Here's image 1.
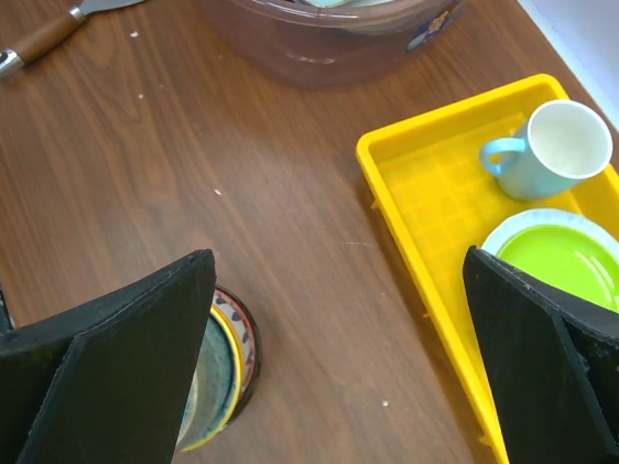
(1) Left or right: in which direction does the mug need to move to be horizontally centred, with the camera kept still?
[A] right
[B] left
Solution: [B] left
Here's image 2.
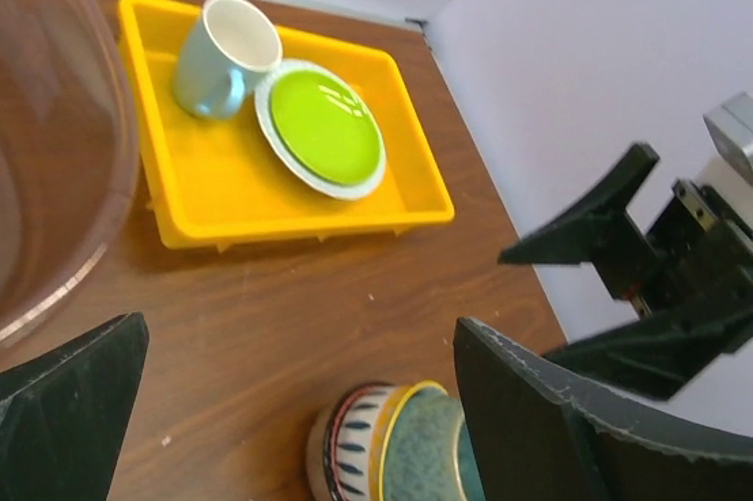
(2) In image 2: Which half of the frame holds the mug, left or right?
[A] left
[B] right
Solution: [A] left
